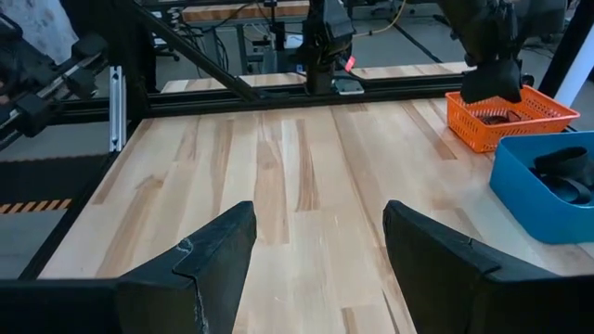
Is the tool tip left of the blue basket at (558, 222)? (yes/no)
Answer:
Yes.
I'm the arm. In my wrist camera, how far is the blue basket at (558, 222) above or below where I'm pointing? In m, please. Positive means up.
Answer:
-0.106
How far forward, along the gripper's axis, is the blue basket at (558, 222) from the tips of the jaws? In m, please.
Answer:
0.169
